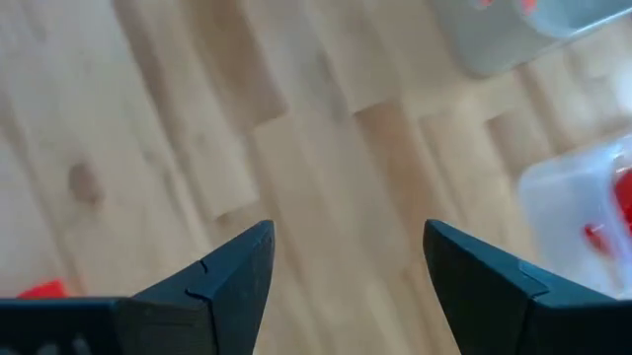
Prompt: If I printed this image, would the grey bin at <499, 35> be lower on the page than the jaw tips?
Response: no

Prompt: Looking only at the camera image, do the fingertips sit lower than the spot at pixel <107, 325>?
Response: no

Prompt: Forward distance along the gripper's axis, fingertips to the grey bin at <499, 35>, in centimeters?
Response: about 11.8 cm

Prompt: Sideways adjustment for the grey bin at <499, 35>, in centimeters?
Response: right: 9.8 cm

